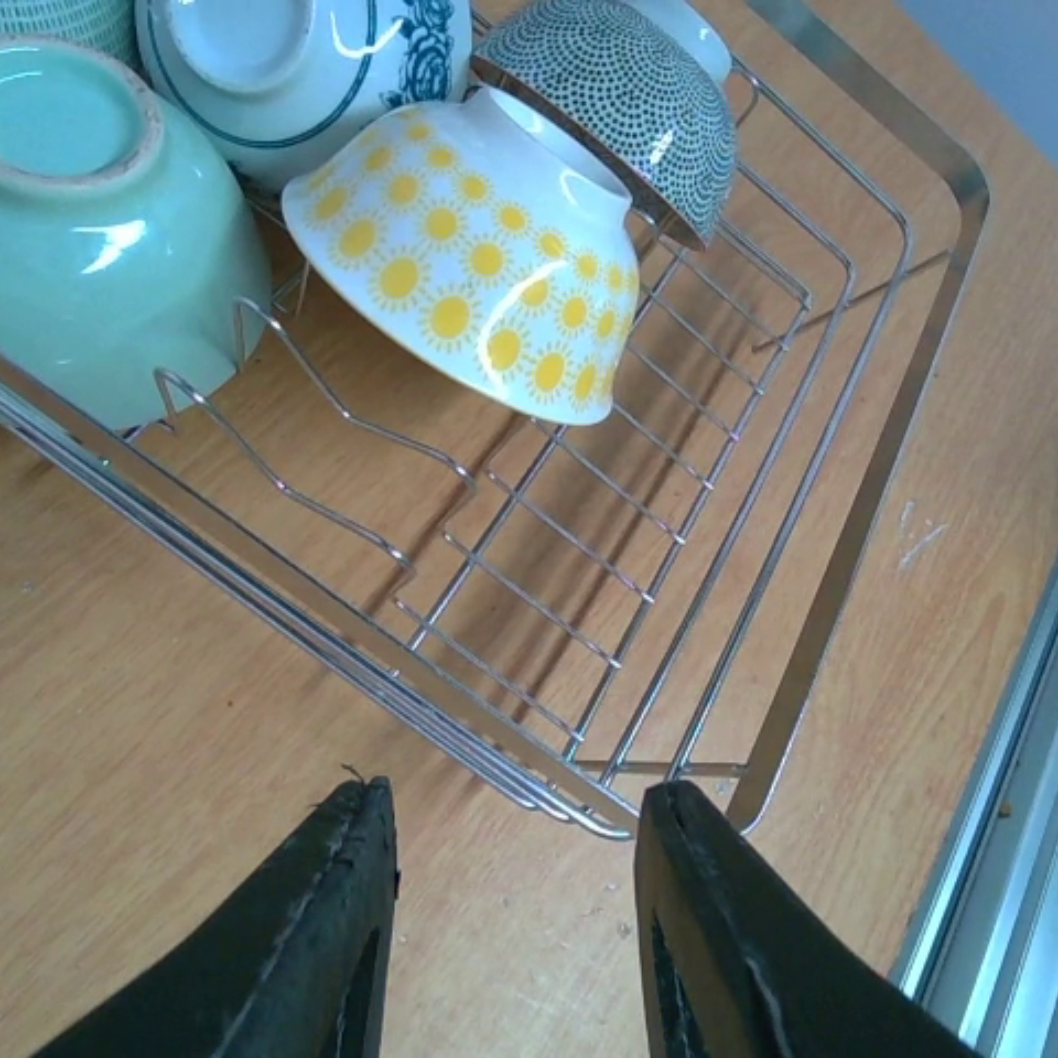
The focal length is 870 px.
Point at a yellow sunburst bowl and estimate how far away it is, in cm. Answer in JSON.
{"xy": [466, 225], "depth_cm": 22.3}
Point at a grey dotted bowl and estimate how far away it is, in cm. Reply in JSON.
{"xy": [594, 65], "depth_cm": 27.8}
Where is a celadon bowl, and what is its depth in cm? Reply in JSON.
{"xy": [29, 186], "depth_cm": 21.2}
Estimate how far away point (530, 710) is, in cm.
31.1
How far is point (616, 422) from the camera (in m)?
0.37
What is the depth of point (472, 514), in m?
0.33
